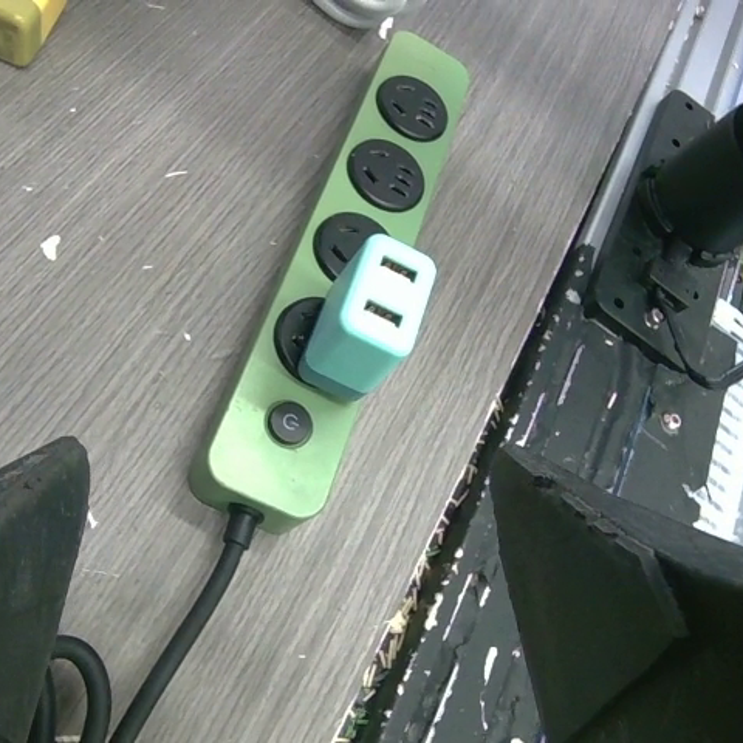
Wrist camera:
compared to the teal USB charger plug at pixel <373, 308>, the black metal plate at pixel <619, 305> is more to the right in this shot.
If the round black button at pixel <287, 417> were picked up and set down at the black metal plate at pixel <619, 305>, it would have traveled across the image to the right.
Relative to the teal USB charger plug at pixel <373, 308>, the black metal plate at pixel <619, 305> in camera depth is farther.
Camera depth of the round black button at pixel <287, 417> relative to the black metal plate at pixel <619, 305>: closer.
